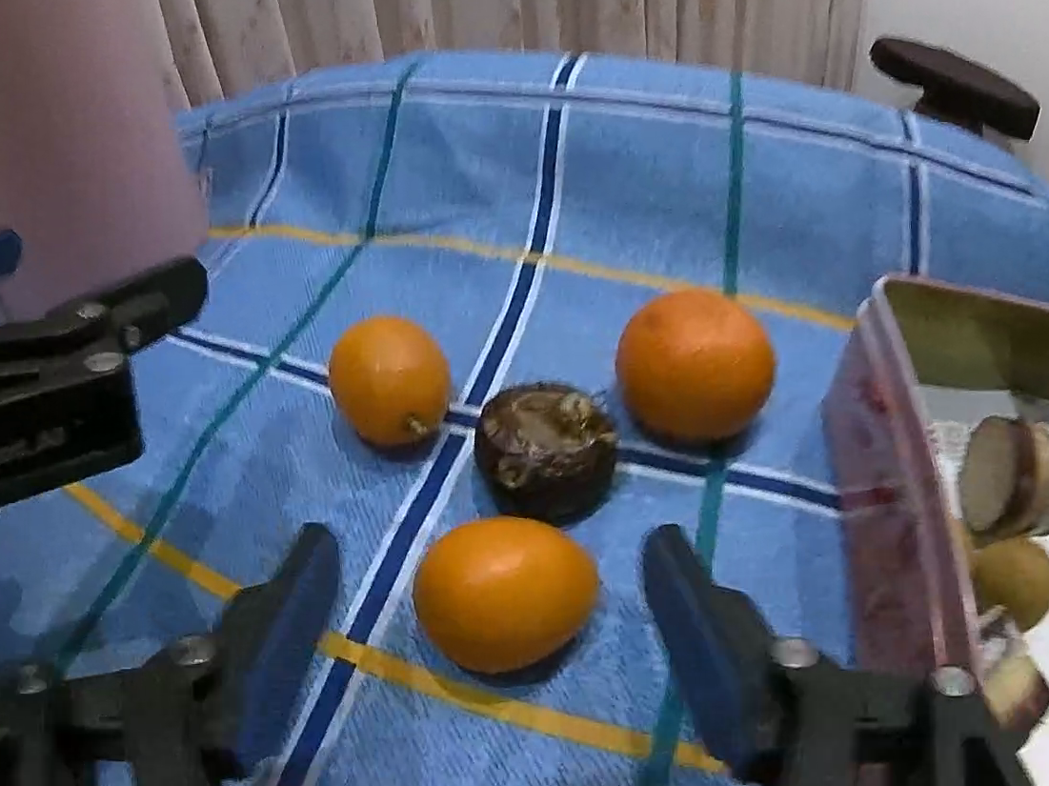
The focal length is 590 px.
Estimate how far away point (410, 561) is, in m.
0.147
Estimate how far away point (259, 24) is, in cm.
70.3
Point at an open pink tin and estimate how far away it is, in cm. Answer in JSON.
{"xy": [877, 451], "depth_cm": 12.6}
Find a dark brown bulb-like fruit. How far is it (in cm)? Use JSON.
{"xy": [546, 453], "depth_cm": 14.5}
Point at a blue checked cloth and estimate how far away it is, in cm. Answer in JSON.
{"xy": [530, 183], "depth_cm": 23.7}
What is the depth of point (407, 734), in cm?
11.4
